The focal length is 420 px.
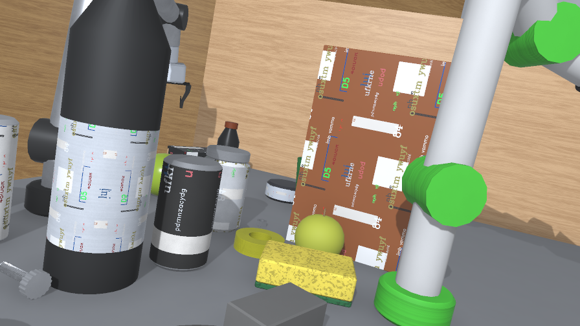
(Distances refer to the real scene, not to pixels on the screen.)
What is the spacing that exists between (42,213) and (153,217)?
0.145 m

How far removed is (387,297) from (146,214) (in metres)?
0.263

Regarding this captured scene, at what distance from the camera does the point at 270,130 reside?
1195 mm

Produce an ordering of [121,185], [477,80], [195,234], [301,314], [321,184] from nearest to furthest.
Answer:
[301,314] → [121,185] → [477,80] → [195,234] → [321,184]

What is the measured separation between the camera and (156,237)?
1.511 feet

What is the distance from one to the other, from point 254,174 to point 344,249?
564 millimetres

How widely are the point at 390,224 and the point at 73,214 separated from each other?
1.299 ft

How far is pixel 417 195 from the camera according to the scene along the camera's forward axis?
43.0 centimetres

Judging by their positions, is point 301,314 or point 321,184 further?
point 321,184

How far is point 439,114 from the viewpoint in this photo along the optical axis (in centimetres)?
43.2

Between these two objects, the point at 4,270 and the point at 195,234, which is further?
the point at 195,234

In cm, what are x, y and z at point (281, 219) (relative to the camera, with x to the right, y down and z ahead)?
(-1.6, 10.1, 74.7)

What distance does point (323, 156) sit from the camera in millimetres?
610

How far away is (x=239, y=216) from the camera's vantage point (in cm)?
63.0

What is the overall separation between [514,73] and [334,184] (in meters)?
0.683

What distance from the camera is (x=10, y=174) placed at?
17.39 inches

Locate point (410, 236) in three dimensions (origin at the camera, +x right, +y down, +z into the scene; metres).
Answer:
(0.128, 0.078, 0.446)

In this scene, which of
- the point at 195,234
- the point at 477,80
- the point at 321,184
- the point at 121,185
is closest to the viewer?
the point at 121,185

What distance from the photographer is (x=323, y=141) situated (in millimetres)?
608

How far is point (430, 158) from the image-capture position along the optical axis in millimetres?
433

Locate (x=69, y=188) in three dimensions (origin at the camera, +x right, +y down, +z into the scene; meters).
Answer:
(-0.193, 0.022, 0.367)

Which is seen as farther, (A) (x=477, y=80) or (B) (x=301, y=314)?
(A) (x=477, y=80)

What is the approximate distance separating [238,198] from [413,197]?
0.270 meters
